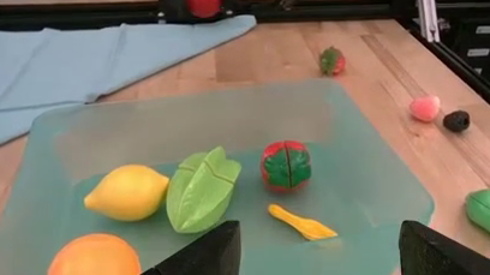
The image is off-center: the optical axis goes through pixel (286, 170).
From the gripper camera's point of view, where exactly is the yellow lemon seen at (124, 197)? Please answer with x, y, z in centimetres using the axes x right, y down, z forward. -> -12.0, 1.9, 28.5
